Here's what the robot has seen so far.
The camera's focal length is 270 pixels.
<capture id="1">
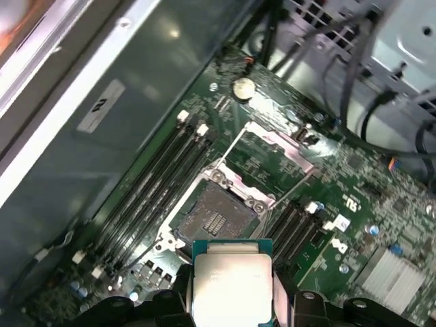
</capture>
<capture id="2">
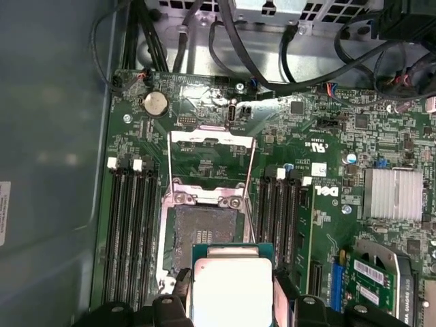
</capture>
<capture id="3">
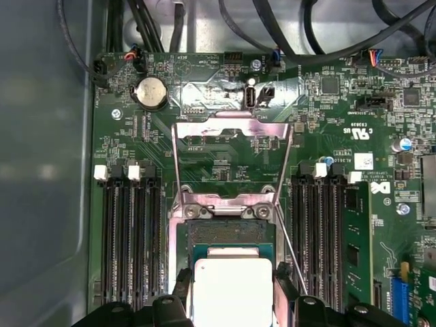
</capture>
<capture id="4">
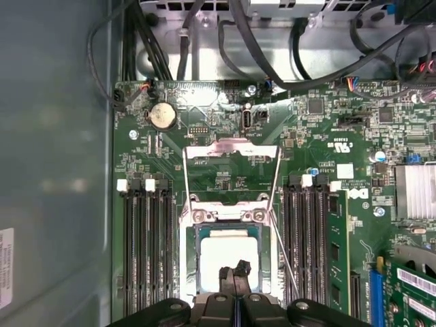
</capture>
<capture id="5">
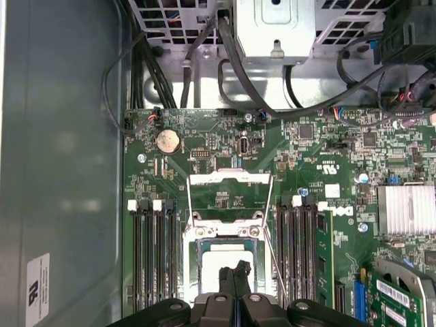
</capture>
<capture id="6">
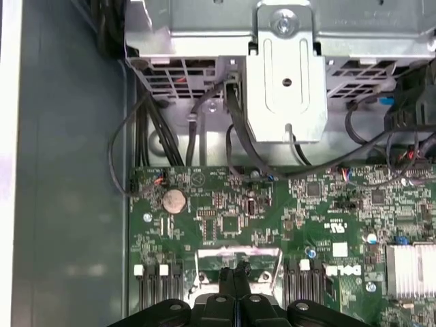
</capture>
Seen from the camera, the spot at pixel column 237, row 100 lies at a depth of 0.179 meters.
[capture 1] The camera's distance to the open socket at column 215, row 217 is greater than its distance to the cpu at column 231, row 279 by 0.096 meters.
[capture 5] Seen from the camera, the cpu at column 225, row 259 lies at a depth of 0.226 meters.
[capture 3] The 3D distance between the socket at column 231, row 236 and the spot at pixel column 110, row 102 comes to 0.120 meters.
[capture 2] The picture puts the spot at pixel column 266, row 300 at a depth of 0.145 meters.
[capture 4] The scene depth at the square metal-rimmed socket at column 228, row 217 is 0.207 meters.
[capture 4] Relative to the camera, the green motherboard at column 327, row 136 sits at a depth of 0.218 meters.
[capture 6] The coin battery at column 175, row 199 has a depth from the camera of 0.232 meters.
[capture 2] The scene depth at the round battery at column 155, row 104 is 0.230 meters.
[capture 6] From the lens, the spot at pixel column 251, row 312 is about 0.100 meters away.
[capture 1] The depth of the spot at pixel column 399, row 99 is 0.263 meters.
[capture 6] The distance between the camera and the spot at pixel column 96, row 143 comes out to 0.178 meters.
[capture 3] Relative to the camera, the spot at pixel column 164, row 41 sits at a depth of 0.204 meters.
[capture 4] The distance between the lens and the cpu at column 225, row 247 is 0.203 meters.
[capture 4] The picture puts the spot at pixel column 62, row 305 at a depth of 0.145 meters.
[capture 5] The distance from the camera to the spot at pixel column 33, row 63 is 0.122 meters.
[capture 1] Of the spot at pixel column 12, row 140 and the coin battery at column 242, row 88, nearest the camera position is the spot at pixel column 12, row 140.
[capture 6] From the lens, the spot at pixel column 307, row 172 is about 0.231 meters away.
